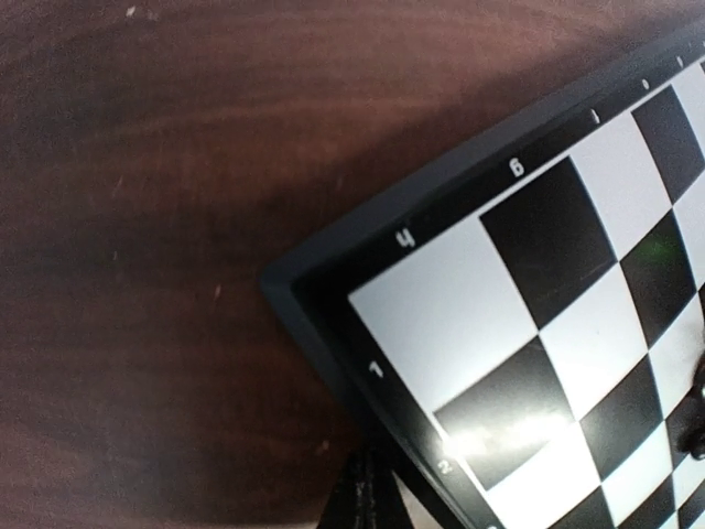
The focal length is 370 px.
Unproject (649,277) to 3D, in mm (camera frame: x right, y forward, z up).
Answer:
(84, 86, 0)

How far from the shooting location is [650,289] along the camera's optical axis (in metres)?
0.09

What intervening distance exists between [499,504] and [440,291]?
0.210ft

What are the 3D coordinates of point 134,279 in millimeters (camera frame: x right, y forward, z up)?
(-59, 84, -1)

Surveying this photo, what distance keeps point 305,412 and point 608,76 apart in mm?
130

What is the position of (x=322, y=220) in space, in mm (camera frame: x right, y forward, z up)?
(-10, 89, 13)

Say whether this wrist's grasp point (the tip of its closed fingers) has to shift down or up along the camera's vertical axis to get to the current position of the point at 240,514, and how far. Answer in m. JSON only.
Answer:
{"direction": "down", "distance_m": 0.019}

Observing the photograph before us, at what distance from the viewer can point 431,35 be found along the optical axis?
0.294 ft

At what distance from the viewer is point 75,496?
0.08 metres

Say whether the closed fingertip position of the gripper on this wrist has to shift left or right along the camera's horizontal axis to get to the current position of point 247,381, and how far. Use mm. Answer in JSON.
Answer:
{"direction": "left", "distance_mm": 31}

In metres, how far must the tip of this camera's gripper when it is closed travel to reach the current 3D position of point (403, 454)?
0.02

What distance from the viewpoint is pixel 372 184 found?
0.09m

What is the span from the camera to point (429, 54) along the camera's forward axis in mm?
90

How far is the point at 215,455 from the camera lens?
0.294ft

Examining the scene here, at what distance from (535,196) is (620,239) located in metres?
0.03

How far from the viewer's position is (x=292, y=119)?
87mm

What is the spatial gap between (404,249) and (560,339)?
0.05 metres

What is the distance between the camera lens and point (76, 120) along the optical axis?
0.08 metres

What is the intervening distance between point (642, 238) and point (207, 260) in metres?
0.12

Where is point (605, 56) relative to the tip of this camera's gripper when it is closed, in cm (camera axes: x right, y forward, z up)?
(8.6, 0.5, 13.1)

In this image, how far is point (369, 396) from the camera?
0.270 ft
